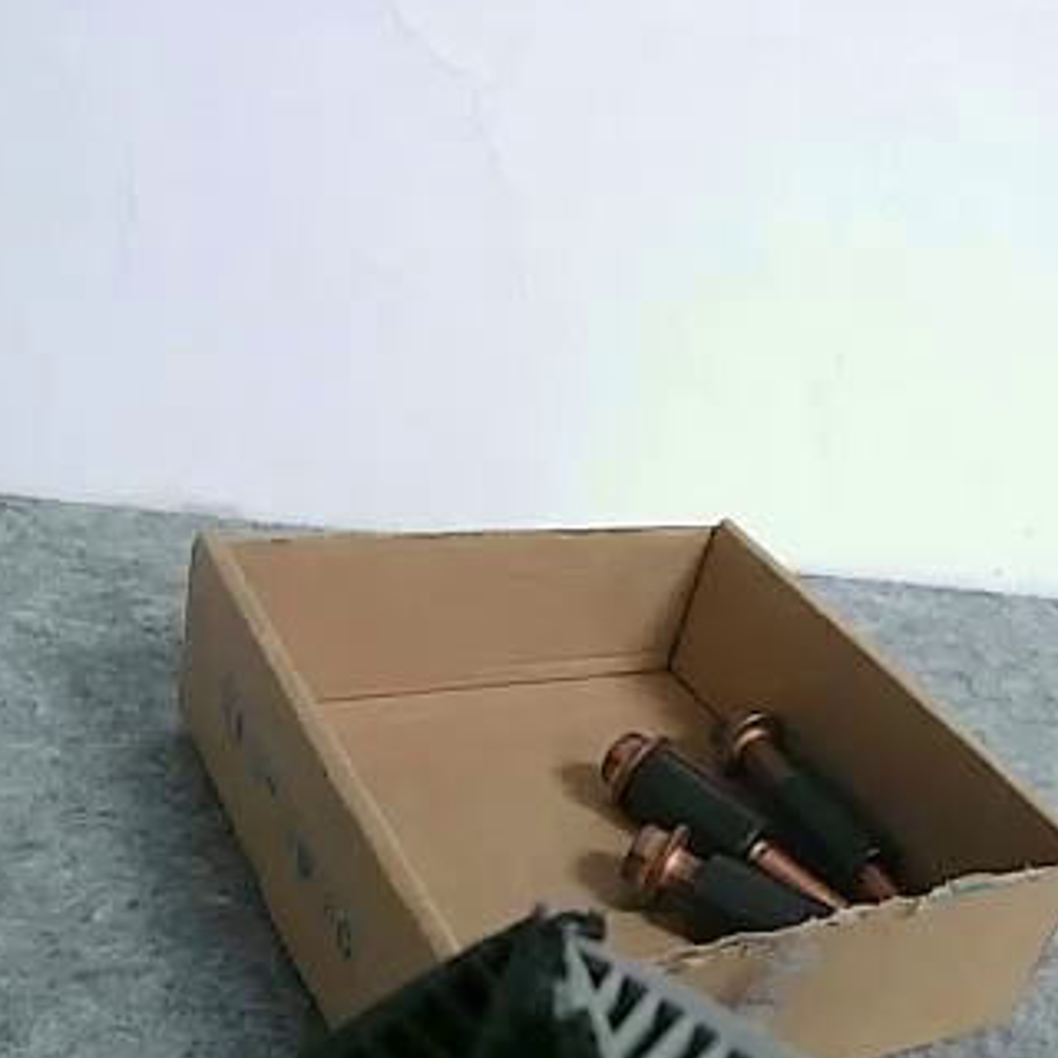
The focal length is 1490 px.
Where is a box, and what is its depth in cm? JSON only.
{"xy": [411, 705], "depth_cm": 38.7}
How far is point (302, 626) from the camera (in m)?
0.36
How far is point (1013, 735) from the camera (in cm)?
45.4
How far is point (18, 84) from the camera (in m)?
0.38
